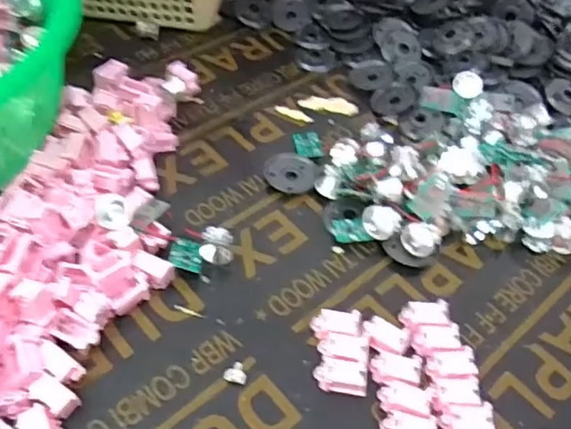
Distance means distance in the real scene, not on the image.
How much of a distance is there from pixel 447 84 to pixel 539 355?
273 mm

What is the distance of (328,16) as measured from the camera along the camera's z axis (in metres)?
0.604

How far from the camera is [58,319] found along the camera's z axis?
35.4cm

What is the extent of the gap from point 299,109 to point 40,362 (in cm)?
30.9

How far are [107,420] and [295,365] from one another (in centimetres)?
11.7

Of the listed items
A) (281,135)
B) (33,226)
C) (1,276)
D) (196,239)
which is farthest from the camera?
(281,135)

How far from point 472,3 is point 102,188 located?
0.418 m

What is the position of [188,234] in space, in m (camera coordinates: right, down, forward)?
(-0.071, 0.015, 0.419)

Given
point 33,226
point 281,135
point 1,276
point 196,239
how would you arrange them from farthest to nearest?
point 281,135, point 196,239, point 33,226, point 1,276

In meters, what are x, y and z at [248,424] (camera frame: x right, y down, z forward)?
(-0.022, 0.124, 0.337)

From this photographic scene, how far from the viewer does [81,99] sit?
17.96 inches

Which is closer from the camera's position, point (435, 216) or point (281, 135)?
point (435, 216)

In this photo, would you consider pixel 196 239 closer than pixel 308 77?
Yes

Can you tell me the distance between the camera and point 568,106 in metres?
0.546

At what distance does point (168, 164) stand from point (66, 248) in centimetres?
11.8

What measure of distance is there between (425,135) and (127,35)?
0.311 metres

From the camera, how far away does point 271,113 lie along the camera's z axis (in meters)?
0.520

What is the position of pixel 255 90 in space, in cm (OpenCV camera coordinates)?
(-2.8, -11.5, 53.3)

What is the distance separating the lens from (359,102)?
1.760 ft

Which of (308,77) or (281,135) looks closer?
(281,135)

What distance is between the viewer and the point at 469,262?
16.79 inches

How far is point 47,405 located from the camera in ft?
1.040

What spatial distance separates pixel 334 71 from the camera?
567 millimetres
